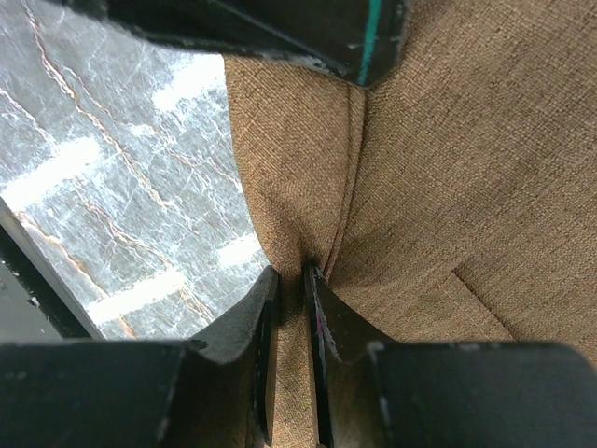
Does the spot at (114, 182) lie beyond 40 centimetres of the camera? no
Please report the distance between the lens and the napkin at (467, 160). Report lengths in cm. 12.7 centimetres
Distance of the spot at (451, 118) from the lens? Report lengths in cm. 12.3 centimetres
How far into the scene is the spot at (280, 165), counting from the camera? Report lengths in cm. 12.1 centimetres
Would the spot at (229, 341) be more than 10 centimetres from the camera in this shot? no
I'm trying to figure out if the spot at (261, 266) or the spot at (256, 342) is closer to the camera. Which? the spot at (256, 342)
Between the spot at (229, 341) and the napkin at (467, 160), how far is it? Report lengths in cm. 10.1 centimetres
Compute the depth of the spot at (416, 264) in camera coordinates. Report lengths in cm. 14.4 centimetres
